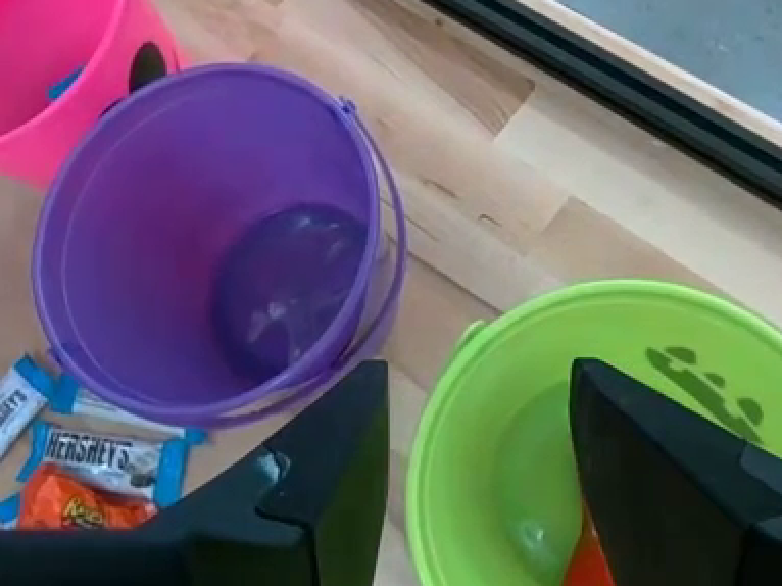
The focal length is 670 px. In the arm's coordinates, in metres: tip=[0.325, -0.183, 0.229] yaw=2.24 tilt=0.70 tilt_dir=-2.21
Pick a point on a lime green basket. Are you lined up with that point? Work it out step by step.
Lime green basket: at (523, 437)
Going straight down, the gripper lands at: (556, 465)
Error right in the image ≈ -0.015 m
Error up in the image ≈ 0.013 m
Image right, in the arm's axes = (cos(yaw), sin(yaw)) = (cos(2.24), sin(2.24)) = (-0.620, 0.784)
Image up, in the arm's axes = (-sin(yaw), cos(yaw)) = (-0.784, -0.620)
Move = error right × image right + error up × image up = -0.015 × (-0.620, 0.784) + 0.013 × (-0.784, -0.620) = (-0.001, -0.020) m
Target = tip + move = (0.325, -0.183) + (-0.001, -0.020) = (0.324, -0.203) m
Distance to move = √((-0.001)² + (-0.020)²) = 0.02002 m
Lined up (within 0.02 m)? 0.02002 ≥ 0.02, so no
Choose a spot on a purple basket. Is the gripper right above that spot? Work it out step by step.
Purple basket: at (215, 225)
Going straight down, the gripper lands at: (556, 465)
Error right in the image ≈ -0.172 m
Error up in the image ≈ 0.124 m
Image right, in the arm's axes = (cos(yaw), sin(yaw)) = (cos(2.24), sin(2.24)) = (-0.620, 0.784)
Image up, in the arm's axes = (-sin(yaw), cos(yaw)) = (-0.784, -0.620)
Move = error right × image right + error up × image up = -0.172 × (-0.620, 0.784) + 0.124 × (-0.784, -0.620) = (0.009, -0.212) m
Target = tip + move = (0.325, -0.183) + (0.009, -0.212) = (0.334, -0.395) m
Distance to move = √(0.009² + (-0.212)²) = 0.212 m
Lined up (within 0.02 m)? 0.212 ≥ 0.02, so no
